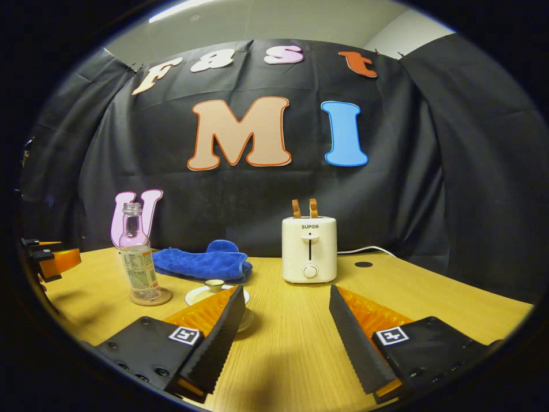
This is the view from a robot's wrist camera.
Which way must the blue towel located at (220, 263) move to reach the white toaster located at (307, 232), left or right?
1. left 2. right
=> 2
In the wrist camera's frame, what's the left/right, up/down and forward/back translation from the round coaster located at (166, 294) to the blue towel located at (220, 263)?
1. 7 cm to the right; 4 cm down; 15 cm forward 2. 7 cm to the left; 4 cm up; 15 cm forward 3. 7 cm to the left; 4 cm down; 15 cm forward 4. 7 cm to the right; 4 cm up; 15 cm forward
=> 4
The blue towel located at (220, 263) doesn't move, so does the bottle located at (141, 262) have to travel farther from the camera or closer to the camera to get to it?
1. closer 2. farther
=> 2
